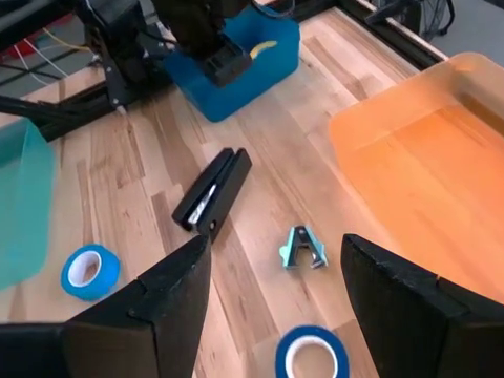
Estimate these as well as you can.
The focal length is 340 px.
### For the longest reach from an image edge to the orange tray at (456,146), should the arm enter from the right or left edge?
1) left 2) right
1

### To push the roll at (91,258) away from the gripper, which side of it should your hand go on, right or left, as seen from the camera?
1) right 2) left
1

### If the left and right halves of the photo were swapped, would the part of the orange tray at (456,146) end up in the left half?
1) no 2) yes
2

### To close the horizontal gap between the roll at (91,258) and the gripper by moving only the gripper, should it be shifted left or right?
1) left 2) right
1

